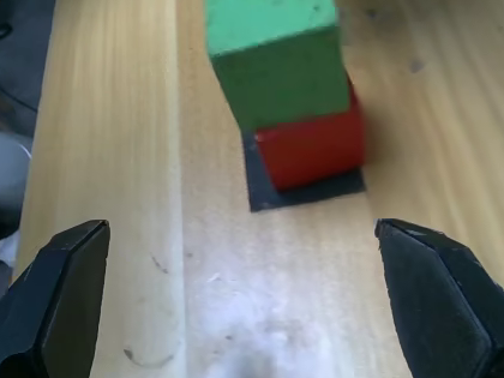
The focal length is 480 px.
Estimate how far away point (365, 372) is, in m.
0.164
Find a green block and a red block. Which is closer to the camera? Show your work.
Green block: at (270, 9), depth ≈ 14.8 cm
Red block: at (313, 149), depth ≈ 18.6 cm
Compare the depths: 14.8 < 18.6
Closer: green block
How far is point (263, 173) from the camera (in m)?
0.217
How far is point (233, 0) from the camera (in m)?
0.155
